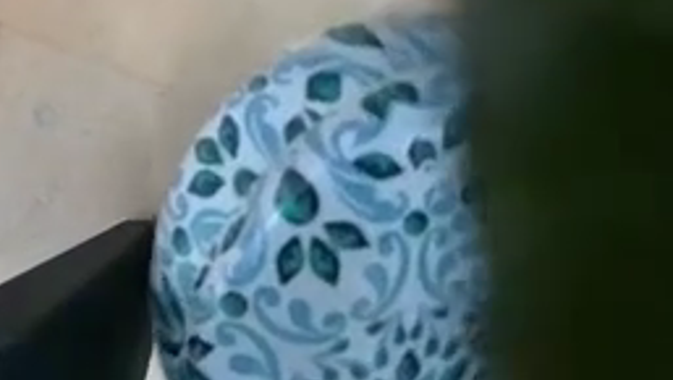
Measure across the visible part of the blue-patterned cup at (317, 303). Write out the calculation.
Physical size ≈ 3.2 cm
Edge pixels: (158, 317), (481, 290)
Apparent size = sqrt((481 - 158)^2 + (317 - 290)^2) = 324 px
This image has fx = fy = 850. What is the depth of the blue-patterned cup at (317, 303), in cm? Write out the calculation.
Distance from the camera = focal length * physical size / apparent size = 850 * 3.2 / 324 = 8.4 cm
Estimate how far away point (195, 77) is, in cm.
9.4
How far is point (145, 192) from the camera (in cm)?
9.7
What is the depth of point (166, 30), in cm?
9.2
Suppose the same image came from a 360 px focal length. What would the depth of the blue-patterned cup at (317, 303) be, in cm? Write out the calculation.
Distance from the camera = focal length * physical size / apparent size = 360 * 3.2 / 324 = 3.6 cm
